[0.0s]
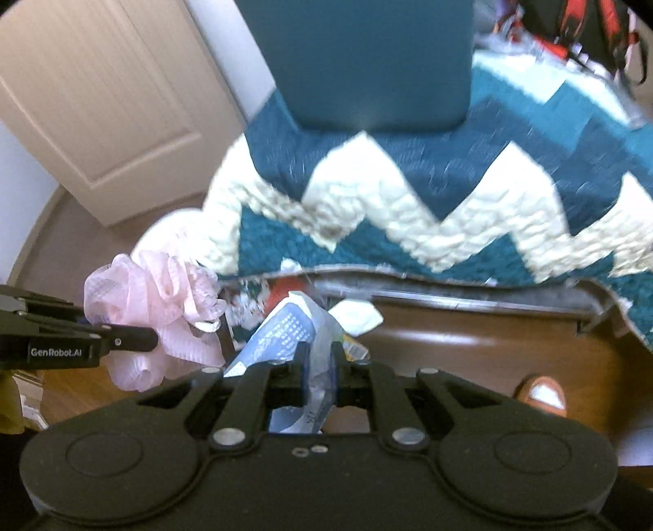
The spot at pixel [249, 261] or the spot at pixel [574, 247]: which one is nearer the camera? The spot at pixel [574, 247]
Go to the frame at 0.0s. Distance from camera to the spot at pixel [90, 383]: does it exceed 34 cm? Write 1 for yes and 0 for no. 1
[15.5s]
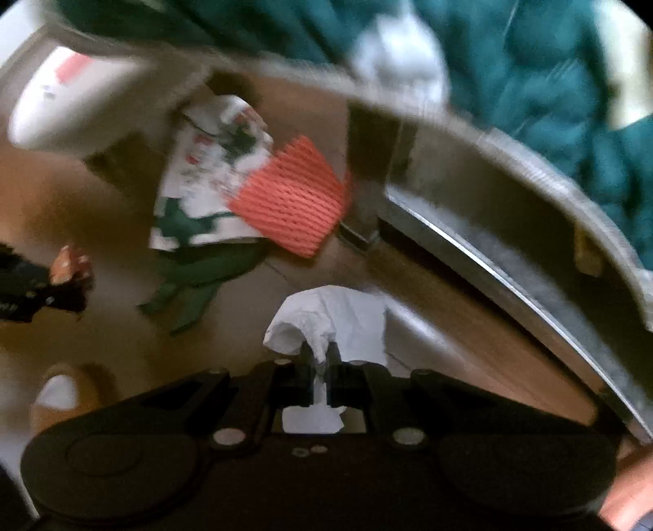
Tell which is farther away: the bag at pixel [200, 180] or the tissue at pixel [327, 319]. The bag
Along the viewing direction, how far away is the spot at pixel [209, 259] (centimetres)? Approx. 26.9 cm
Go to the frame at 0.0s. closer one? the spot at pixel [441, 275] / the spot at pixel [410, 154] The spot at pixel [410, 154]
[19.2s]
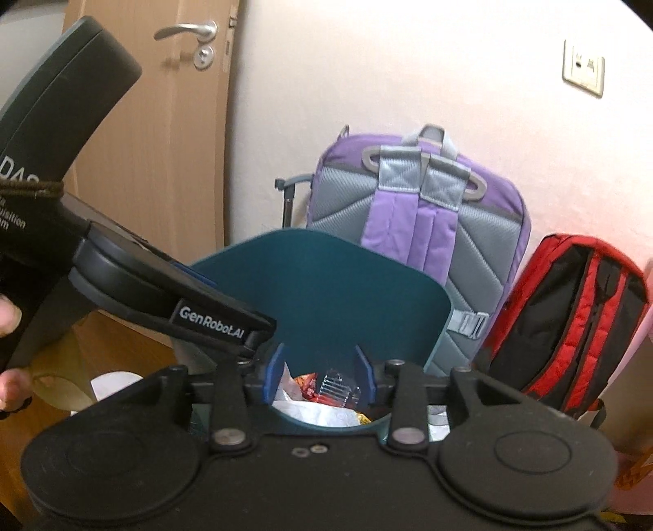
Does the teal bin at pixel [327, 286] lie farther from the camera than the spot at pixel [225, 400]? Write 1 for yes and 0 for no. 1
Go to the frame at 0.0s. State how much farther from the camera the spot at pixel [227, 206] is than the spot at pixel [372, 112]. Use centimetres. Approx. 8.4 cm
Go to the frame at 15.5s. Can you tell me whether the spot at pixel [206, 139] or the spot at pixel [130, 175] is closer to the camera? The spot at pixel [130, 175]
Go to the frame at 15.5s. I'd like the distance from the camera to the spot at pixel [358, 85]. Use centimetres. Approx. 7.8 cm
